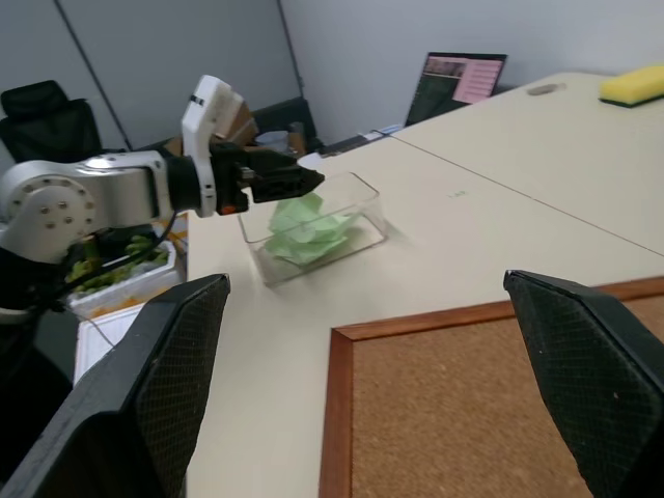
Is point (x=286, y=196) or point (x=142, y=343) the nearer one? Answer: point (x=142, y=343)
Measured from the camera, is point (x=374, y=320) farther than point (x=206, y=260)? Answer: no
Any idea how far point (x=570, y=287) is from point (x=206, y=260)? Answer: 47.2 centimetres
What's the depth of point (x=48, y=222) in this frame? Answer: 29.4 centimetres
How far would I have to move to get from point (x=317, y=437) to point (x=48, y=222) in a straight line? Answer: 24.3 centimetres
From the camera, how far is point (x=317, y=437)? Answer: 25.0 centimetres
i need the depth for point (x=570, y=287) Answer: 8.1 centimetres
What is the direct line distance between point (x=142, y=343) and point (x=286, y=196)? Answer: 33.4 centimetres
